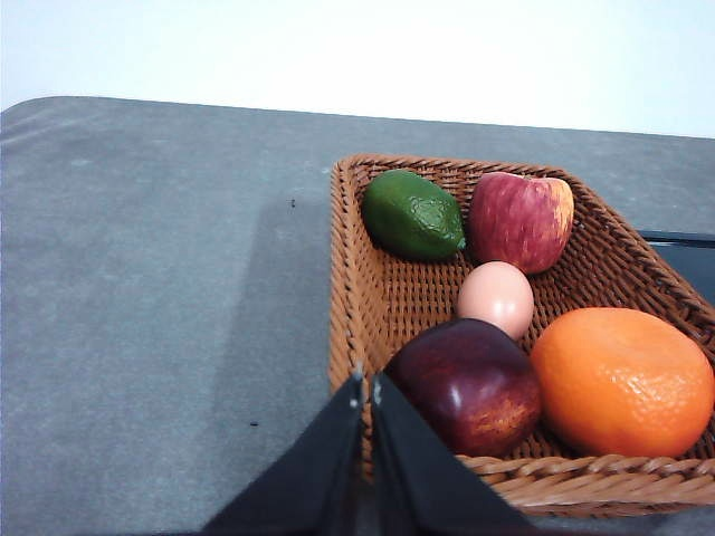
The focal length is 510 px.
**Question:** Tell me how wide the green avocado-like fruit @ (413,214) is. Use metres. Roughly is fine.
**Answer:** 0.06 meters

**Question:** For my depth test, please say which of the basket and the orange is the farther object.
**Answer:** the basket

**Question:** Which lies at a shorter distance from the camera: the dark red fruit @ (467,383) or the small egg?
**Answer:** the dark red fruit

